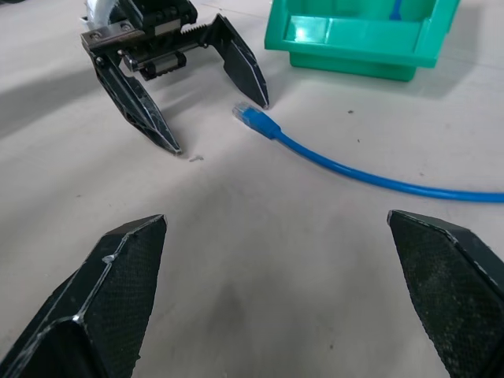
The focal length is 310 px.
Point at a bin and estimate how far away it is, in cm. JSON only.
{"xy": [354, 46], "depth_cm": 21.1}
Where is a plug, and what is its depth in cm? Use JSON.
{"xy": [252, 119], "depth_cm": 19.6}
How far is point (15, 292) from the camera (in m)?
0.135
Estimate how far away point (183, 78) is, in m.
0.254
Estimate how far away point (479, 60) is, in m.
0.217
